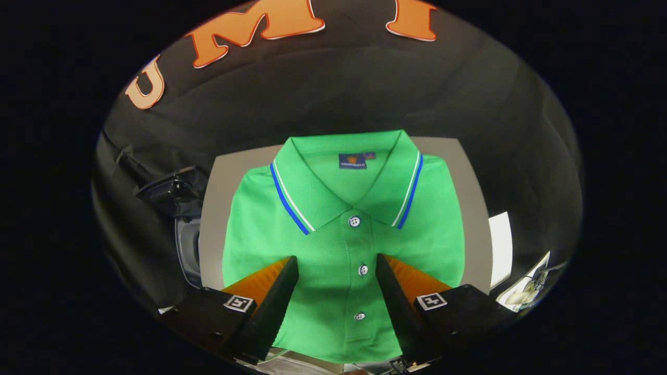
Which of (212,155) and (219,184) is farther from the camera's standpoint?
(212,155)

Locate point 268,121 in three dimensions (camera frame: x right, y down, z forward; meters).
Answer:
(-0.284, -0.321, 0.583)

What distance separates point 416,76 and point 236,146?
0.866 meters

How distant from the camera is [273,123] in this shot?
1.989 ft

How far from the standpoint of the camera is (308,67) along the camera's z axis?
1.227 feet

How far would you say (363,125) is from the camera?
667 millimetres

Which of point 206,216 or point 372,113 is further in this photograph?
point 372,113

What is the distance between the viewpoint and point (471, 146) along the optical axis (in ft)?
2.497

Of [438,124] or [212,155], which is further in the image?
[212,155]

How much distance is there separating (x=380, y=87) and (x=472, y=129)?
599mm

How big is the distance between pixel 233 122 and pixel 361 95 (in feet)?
1.729

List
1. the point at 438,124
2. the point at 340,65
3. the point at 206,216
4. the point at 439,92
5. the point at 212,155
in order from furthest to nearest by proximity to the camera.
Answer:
the point at 212,155 > the point at 438,124 > the point at 439,92 > the point at 340,65 > the point at 206,216

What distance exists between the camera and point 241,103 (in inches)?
18.03

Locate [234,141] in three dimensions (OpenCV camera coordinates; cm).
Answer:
(-50.1, -27.0, 66.6)

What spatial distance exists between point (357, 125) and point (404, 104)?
23.0 cm

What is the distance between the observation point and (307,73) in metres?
0.397

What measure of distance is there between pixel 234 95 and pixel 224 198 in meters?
0.429

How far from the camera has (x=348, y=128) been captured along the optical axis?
26.84 inches

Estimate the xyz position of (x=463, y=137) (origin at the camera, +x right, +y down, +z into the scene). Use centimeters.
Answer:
(70.3, -33.7, 69.7)

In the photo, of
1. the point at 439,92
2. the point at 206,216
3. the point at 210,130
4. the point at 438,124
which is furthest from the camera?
the point at 438,124

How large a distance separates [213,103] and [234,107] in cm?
9.9

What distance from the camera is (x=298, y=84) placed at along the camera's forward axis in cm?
43.6

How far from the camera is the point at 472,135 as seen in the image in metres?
0.664
